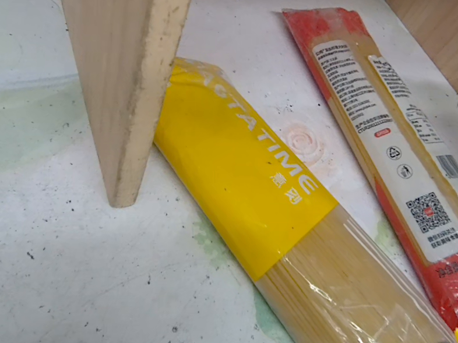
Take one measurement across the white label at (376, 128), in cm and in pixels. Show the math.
Real size ≈ 19.0 cm
Edges: (327, 42), (450, 255)
Apparent size = √((450 − 327)² + (255 − 42)²) = 246 px
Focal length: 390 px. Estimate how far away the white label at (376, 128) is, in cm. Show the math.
Distance from the camera = focal length × real size ÷ apparent size = 390 × 19.0 ÷ 246 = 30.1 cm
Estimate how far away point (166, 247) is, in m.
0.228
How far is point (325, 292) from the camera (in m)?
0.211
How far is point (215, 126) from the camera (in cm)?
25.0
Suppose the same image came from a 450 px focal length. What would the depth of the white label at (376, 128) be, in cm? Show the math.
Distance from the camera = focal length × real size ÷ apparent size = 450 × 19.0 ÷ 246 = 34.8 cm
